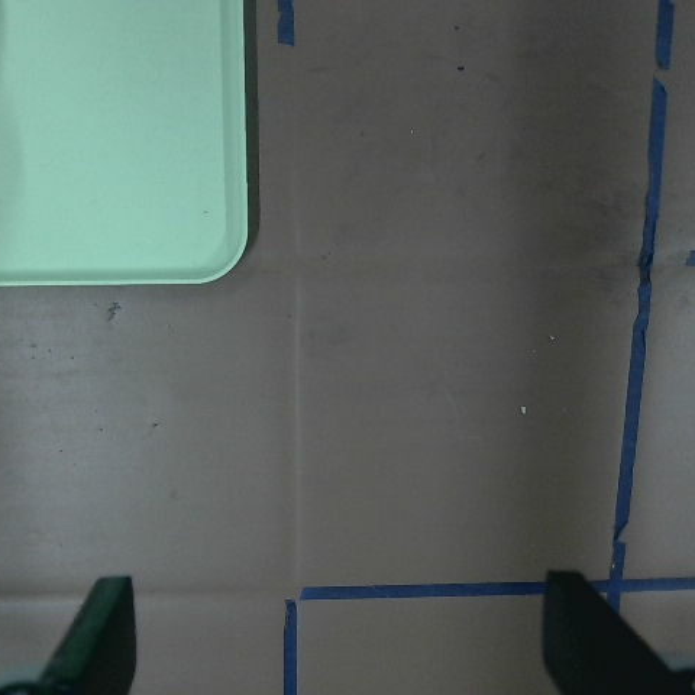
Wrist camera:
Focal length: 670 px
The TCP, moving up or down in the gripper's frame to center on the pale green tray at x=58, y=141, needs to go 159 millimetres up.
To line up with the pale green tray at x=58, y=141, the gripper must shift left.
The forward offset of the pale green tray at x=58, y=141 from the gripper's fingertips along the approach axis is 270 millimetres.
